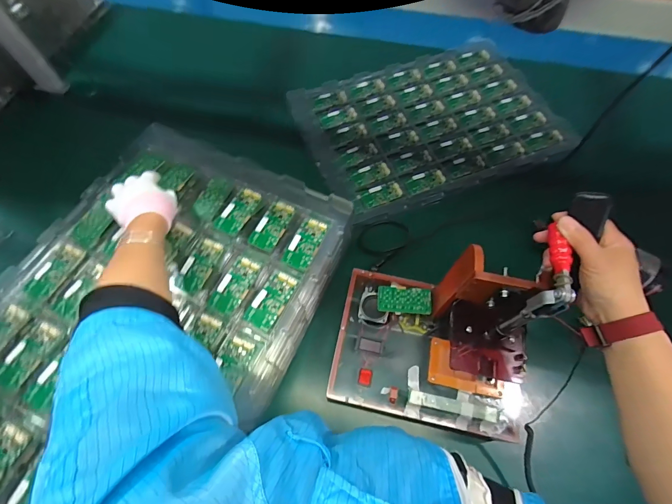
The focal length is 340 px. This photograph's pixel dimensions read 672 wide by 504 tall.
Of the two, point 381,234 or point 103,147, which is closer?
point 381,234

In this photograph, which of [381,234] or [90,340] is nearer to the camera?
[90,340]

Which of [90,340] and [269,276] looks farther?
[269,276]

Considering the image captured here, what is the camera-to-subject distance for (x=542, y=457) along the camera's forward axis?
0.649 metres

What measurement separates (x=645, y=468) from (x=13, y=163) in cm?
129.7

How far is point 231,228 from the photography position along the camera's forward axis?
59.3cm

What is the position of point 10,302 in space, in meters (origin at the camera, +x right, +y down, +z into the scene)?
(-0.507, 0.079, 0.522)

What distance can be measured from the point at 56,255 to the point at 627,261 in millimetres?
790

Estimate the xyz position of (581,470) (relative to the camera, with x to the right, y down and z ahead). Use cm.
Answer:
(42.9, 38.3, 58.8)

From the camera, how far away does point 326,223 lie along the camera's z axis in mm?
606

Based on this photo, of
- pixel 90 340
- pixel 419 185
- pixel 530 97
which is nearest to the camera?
pixel 90 340

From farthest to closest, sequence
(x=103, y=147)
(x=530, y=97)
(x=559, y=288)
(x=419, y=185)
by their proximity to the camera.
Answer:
(x=103, y=147), (x=530, y=97), (x=419, y=185), (x=559, y=288)

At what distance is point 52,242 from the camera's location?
0.565 metres

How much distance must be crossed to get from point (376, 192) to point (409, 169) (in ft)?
0.326

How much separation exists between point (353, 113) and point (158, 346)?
0.787 metres

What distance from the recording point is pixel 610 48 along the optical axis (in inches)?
47.16

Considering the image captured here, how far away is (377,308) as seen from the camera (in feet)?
2.014

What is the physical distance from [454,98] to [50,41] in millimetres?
1191

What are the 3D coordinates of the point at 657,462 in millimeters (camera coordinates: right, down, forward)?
(291, 191, 304)

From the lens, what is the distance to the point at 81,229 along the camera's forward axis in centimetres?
57.7

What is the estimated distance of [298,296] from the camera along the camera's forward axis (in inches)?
21.29

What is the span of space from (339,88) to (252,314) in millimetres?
691

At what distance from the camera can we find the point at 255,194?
618 mm
